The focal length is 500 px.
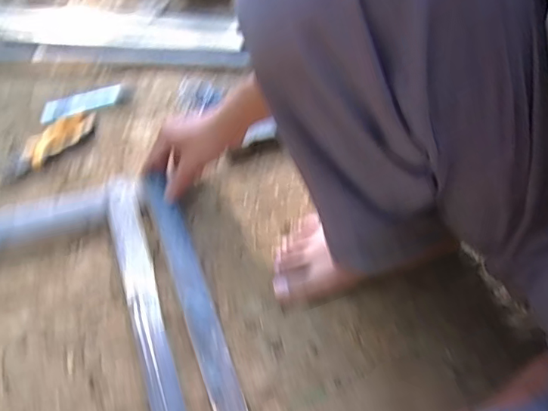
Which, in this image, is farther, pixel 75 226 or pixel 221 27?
pixel 221 27

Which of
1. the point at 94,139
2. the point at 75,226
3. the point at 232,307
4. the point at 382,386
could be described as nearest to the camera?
the point at 382,386

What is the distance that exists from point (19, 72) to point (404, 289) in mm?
754

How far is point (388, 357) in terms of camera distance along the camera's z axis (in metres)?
0.537

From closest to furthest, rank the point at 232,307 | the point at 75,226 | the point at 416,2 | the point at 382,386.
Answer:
the point at 416,2 → the point at 382,386 → the point at 232,307 → the point at 75,226

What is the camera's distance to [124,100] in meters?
0.839

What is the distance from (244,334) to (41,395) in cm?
21.9

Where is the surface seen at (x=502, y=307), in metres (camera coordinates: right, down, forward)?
(0.268, 0.121, 0.589)

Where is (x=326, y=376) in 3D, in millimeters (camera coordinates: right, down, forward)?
(55, 179, 525)

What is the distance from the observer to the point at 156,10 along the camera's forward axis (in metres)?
1.013

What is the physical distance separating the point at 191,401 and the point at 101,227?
0.830 ft

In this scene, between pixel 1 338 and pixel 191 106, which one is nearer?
pixel 1 338

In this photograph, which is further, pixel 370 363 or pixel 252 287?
pixel 252 287

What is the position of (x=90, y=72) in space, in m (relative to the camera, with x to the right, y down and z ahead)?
(-0.330, -0.238, 0.911)

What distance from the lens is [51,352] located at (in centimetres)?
55.3

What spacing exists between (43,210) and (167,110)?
263mm

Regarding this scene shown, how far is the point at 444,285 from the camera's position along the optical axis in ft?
1.969

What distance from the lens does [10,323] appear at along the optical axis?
57.9 cm

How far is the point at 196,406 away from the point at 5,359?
21.8 centimetres

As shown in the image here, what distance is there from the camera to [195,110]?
32.64 inches

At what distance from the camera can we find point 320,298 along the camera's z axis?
1.902 feet

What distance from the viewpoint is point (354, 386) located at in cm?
52.1

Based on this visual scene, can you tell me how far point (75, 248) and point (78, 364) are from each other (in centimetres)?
15.7
